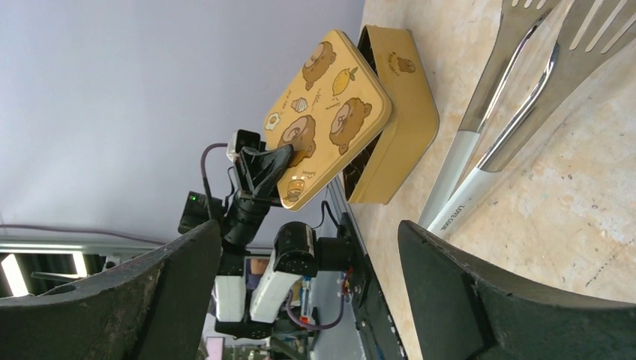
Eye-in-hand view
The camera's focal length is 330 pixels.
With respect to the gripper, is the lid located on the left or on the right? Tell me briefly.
That's right.
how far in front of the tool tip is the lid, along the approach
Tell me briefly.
0.229 metres from the fingertips.
